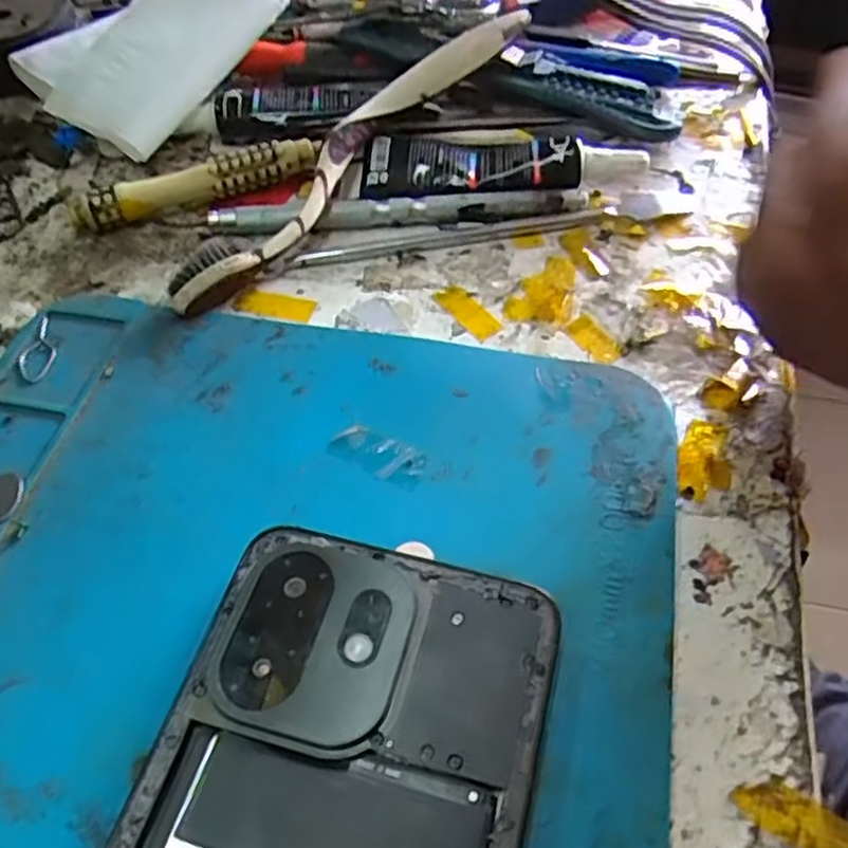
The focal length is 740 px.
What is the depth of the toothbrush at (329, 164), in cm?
26.2
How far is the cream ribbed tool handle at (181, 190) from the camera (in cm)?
26.6
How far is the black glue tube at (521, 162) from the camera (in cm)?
26.6
